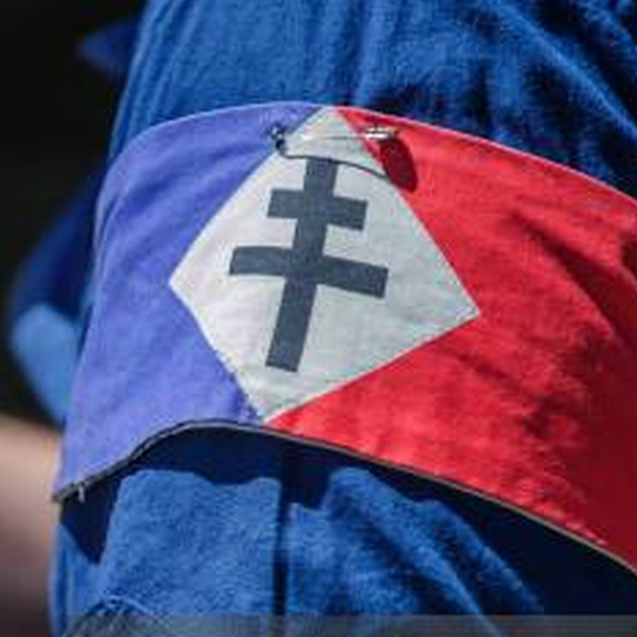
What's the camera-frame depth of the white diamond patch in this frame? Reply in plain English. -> About 0.618 m from the camera.
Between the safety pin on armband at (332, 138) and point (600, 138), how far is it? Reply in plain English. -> Around 0.051 m.
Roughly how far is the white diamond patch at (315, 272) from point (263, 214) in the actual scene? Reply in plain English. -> Around 0.016 m, point to point.
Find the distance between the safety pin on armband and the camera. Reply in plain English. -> Around 0.623 m.
